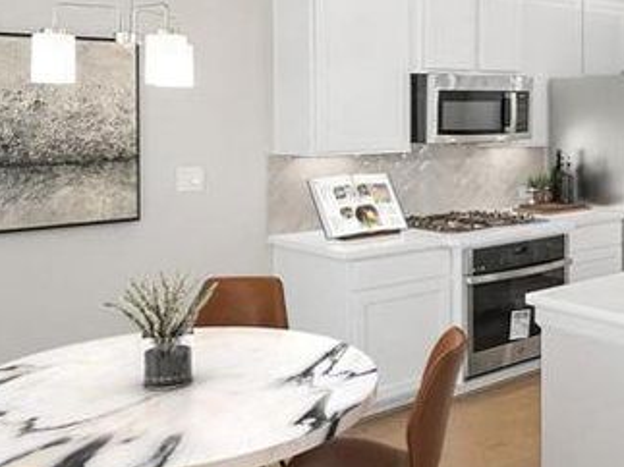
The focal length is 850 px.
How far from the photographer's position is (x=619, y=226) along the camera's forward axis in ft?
17.1

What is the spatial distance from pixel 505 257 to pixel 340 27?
1562 mm

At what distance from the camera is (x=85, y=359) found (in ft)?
9.37

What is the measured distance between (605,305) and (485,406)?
1911 millimetres

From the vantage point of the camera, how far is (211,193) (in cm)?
453

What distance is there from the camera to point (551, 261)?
4.89 m

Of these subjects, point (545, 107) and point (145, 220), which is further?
point (545, 107)

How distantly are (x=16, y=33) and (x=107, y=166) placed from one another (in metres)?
0.72

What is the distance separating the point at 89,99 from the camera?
409 centimetres

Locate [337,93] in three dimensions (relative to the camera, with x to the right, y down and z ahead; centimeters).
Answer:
(15, -75, 446)

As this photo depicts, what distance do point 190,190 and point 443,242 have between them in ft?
4.37

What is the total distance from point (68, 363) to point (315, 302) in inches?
73.3

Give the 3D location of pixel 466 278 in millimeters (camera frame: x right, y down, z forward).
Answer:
(855, 236, 4598)

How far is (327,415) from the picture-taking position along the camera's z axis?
2.20m

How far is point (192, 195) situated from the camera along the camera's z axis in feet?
14.7

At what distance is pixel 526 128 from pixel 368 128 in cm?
126

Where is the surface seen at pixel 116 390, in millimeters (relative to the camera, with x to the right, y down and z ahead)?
(-507, 411, 2523)

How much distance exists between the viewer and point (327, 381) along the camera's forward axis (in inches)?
97.1

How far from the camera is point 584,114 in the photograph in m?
5.32
